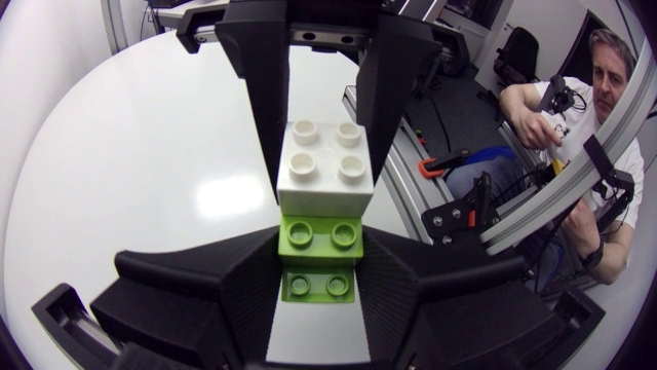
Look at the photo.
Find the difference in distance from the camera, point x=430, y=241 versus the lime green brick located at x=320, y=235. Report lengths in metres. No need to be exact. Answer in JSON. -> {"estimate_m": 0.17}
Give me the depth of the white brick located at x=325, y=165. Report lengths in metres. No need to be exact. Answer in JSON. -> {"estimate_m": 0.08}
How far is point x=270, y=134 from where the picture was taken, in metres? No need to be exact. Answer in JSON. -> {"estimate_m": 0.09}
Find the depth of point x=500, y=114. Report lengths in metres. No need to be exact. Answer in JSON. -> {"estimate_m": 2.12}
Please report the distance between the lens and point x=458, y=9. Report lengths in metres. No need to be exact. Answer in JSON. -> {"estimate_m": 2.28}
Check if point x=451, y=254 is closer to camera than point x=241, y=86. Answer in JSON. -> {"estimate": true}
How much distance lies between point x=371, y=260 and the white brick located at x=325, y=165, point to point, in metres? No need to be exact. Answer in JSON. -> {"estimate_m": 0.04}
